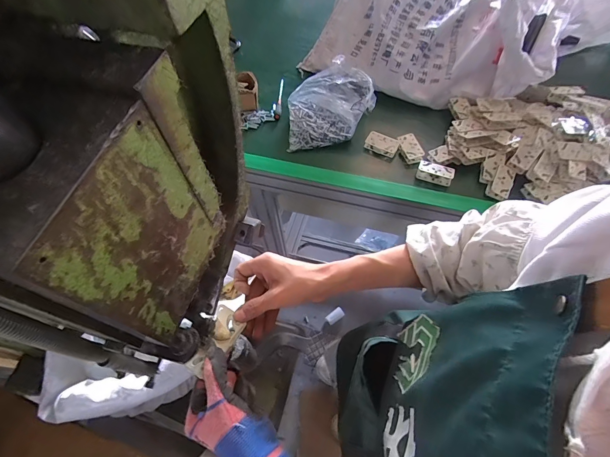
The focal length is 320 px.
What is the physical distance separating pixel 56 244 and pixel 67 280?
0.049 ft

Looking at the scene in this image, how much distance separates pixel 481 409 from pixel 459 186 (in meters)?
0.622

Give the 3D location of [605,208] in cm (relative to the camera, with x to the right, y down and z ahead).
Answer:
(18.3, -1.2, 19.4)

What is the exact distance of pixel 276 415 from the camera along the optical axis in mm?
1176

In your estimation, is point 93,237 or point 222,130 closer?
point 93,237

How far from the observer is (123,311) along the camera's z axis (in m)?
0.148

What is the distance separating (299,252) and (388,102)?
76.4 centimetres

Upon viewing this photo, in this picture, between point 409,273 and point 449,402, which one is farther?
point 409,273

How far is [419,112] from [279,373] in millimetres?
1032

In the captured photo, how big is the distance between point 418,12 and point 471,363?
0.993 m

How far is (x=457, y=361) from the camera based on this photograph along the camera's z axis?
0.811ft

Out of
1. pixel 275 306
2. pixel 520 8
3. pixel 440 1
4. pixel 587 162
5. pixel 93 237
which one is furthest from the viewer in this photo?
pixel 440 1

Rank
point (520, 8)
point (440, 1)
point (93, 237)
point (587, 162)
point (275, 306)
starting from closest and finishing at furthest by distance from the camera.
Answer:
point (93, 237) < point (275, 306) < point (587, 162) < point (520, 8) < point (440, 1)

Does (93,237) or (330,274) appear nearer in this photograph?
(93,237)

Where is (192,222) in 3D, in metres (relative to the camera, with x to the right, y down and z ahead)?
(-0.069, -0.004, 0.195)

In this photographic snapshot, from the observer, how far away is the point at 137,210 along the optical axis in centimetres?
14.4

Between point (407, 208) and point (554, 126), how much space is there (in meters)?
0.388

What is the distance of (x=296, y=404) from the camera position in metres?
1.278

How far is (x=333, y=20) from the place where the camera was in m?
0.987

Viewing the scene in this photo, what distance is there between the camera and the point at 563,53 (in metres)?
0.985

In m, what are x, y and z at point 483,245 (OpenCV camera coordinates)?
(0.190, 0.018, 0.340)

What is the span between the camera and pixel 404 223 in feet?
2.625

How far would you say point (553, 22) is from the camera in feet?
2.828
